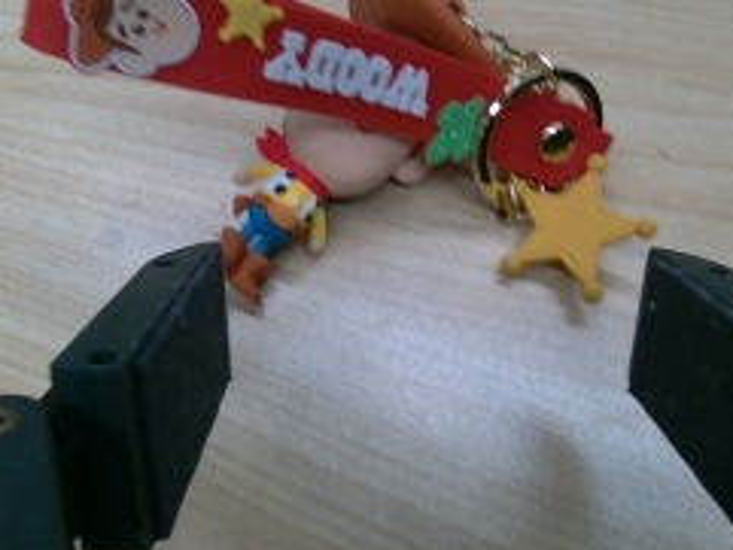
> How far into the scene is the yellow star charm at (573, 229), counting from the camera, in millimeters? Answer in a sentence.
The yellow star charm at (573, 229) appears at a camera distance of 129 millimeters.
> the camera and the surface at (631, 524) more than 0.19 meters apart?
No
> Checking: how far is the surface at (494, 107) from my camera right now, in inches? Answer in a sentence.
The estimated depth of the surface at (494, 107) from the camera is 4.9 inches.
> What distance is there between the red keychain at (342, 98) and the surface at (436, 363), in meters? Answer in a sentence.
Measured in 3D, the distance from the red keychain at (342, 98) to the surface at (436, 363) is 0.052 meters.
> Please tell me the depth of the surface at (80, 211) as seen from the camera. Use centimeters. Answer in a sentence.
The surface at (80, 211) has a depth from the camera of 14.1 centimeters.
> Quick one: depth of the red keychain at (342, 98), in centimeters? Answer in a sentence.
From where the picture was taken, the red keychain at (342, 98) is about 11.8 centimeters away.
